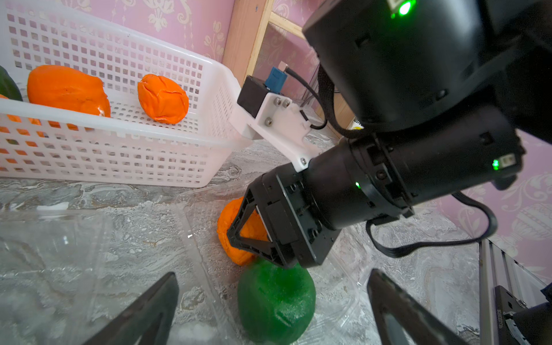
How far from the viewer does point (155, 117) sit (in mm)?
321

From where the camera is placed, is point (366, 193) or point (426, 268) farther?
point (426, 268)

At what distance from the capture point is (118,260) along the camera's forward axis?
7.13 inches

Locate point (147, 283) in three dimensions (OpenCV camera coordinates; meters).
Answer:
(-0.116, 0.098, 0.178)

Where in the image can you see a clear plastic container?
(337,287)

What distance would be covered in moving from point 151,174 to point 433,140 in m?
0.26

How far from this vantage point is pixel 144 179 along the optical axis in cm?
23.2

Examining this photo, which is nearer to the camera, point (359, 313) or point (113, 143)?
point (113, 143)

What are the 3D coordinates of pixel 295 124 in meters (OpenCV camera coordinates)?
(0.019, -0.038, 0.175)

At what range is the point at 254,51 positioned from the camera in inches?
14.58

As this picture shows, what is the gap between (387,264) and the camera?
0.32 meters

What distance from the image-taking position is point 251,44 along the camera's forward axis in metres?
0.37

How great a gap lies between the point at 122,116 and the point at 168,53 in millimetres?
131

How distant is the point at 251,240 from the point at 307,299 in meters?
0.06

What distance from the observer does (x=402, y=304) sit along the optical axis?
71 millimetres

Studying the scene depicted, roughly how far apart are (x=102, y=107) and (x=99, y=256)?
18.2cm

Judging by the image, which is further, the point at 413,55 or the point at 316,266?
the point at 316,266

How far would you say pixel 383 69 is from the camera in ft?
0.25
